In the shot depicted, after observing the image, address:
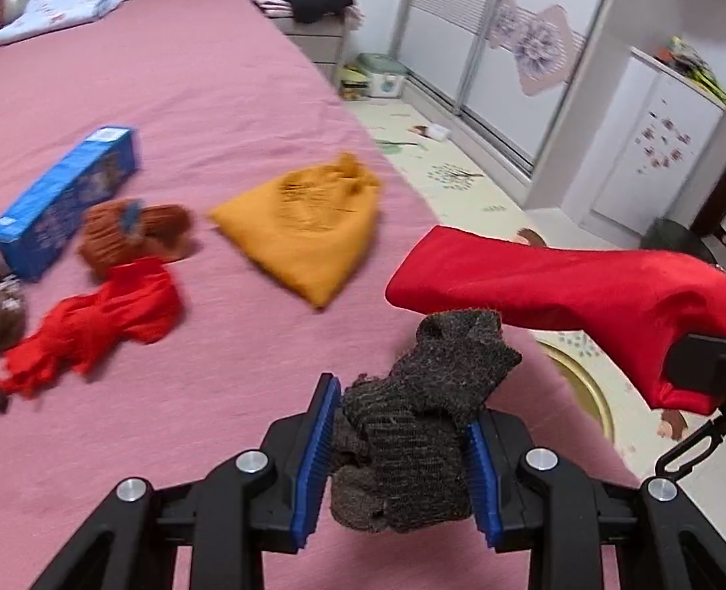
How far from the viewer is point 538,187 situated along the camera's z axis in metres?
1.401

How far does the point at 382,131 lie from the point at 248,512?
1754mm

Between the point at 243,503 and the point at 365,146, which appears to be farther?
the point at 365,146

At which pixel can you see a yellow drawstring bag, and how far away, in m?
(308, 224), 0.310 m

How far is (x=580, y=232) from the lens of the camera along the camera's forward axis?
1.419 metres

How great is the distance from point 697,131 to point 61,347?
5.468 ft

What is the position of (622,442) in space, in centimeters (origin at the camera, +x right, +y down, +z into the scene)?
(63.0, 37.3, 82.1)

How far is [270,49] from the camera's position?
70.6 cm

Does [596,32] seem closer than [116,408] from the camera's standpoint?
No

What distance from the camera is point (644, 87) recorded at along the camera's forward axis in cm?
102.7

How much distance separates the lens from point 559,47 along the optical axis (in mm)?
1121

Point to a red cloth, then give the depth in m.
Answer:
(95, 325), 0.212 m

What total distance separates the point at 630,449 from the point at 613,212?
0.942 metres

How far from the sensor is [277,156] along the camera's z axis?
420 millimetres

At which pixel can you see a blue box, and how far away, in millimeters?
[68, 201], 271 millimeters

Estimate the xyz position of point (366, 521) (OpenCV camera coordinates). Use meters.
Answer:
(0.000, 0.064, 0.104)

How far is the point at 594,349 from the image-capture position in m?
1.016

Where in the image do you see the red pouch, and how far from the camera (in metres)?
(582, 305), 0.118 metres

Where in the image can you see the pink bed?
[141,137]

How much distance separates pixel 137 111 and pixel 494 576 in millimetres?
609

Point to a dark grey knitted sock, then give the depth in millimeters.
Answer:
(422, 425), 95 millimeters

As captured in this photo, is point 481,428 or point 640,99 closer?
point 481,428

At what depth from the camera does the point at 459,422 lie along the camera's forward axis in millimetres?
94
